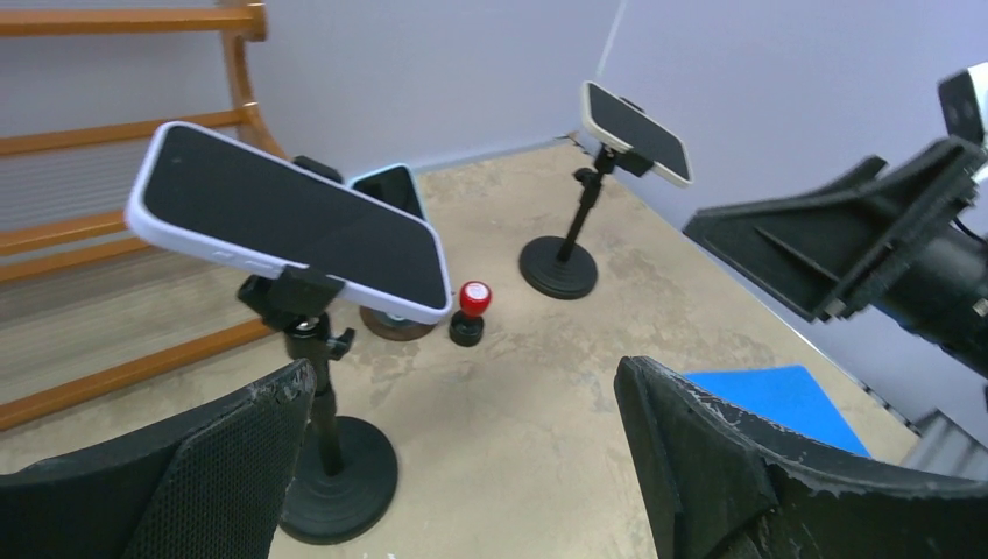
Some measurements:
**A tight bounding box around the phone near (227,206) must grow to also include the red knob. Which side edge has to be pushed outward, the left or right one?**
right

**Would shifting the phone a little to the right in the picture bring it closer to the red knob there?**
yes

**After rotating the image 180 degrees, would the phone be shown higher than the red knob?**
no

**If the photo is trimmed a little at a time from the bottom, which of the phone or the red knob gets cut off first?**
the red knob

